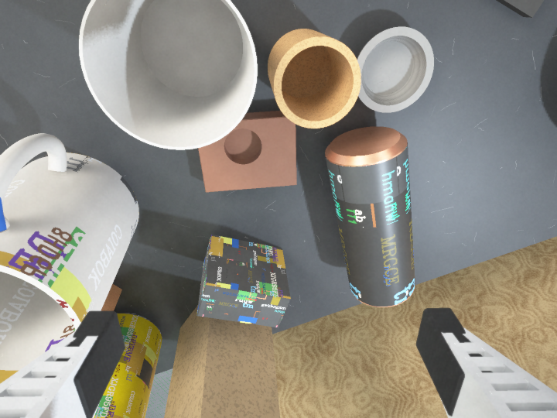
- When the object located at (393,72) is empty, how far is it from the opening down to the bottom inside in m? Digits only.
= 0.011
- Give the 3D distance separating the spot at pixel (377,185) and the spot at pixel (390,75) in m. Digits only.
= 0.076
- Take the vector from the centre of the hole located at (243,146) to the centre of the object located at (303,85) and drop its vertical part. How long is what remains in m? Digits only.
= 0.062
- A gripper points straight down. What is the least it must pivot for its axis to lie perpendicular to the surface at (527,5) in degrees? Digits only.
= 0
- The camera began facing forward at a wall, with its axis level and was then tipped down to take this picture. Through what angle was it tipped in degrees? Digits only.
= 59
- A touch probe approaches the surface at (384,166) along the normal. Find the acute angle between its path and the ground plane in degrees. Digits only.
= 81
